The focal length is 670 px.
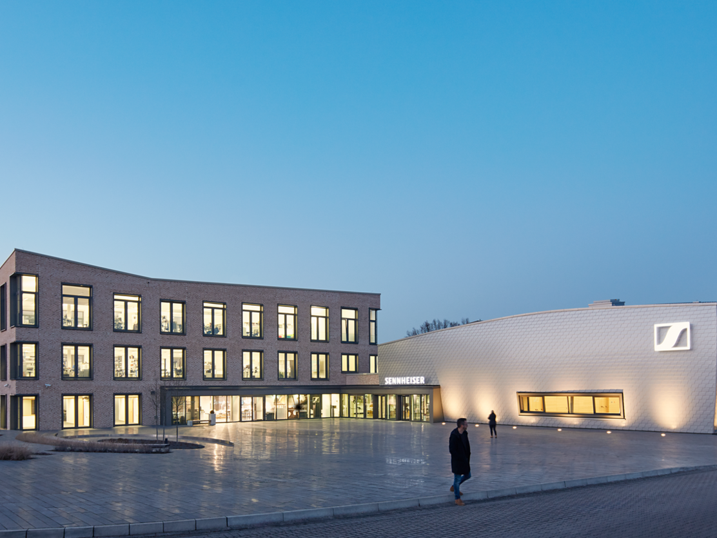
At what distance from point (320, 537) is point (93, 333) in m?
39.0

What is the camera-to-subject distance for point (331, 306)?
60.1 m

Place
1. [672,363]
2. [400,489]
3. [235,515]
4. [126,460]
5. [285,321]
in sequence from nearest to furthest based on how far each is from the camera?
[235,515], [400,489], [126,460], [672,363], [285,321]

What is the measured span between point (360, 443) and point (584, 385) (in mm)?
20844

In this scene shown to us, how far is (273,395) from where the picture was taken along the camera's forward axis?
55744 mm

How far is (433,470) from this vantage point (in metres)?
20.3

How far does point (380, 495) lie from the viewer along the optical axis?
15155mm

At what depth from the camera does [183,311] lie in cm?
5137

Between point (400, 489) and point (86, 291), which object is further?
point (86, 291)

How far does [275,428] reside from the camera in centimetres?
4344

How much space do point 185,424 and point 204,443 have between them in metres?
19.3

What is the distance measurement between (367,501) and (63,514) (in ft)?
19.5

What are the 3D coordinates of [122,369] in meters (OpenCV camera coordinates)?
(-16.64, 7.13, 47.37)

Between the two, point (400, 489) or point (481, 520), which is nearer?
point (481, 520)

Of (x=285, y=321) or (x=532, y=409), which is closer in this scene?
(x=532, y=409)

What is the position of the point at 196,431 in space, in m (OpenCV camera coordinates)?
(-10.02, 10.05, 41.42)

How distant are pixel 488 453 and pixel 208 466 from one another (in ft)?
36.2

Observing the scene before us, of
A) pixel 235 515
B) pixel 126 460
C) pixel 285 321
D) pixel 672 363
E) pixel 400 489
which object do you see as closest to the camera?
pixel 235 515

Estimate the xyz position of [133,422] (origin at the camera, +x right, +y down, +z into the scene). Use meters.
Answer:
(-15.92, 10.91, 47.39)

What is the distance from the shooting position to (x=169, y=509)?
42.9 ft

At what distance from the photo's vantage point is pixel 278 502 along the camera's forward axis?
14022mm

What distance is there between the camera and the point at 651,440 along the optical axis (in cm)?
3560

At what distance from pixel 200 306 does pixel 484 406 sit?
23.2m
